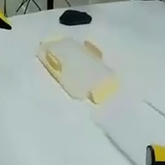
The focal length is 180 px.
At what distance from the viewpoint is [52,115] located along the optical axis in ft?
0.862

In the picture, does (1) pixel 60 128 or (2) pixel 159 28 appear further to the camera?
(2) pixel 159 28

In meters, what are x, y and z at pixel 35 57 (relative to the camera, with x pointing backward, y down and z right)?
(-0.371, -0.054, -0.100)

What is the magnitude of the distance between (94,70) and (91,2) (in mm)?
3258

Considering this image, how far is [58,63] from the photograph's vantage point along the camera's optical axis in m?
0.310

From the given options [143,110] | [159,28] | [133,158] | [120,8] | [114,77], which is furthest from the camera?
[120,8]

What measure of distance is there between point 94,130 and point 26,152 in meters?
0.099

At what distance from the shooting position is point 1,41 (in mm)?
404

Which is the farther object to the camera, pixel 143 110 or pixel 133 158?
pixel 143 110

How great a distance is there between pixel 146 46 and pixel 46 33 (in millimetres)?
278

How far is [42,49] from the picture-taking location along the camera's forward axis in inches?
15.24

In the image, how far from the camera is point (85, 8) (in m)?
0.641

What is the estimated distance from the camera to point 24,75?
1.055ft

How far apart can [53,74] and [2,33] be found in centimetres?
23.0

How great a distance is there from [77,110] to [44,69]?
0.116 metres

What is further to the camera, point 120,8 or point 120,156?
point 120,8

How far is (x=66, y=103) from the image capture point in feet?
0.932

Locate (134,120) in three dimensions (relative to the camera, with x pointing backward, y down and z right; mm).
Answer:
(-272, 62, 82)

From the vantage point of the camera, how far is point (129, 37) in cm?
49.3

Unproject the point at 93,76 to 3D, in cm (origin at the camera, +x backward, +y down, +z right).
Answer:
(-34.0, -1.1, 2.1)

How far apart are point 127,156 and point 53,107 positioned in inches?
5.28

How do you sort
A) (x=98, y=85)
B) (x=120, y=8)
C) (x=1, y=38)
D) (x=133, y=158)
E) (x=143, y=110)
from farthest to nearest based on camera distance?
(x=120, y=8), (x=1, y=38), (x=98, y=85), (x=143, y=110), (x=133, y=158)

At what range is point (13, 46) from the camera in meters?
0.390
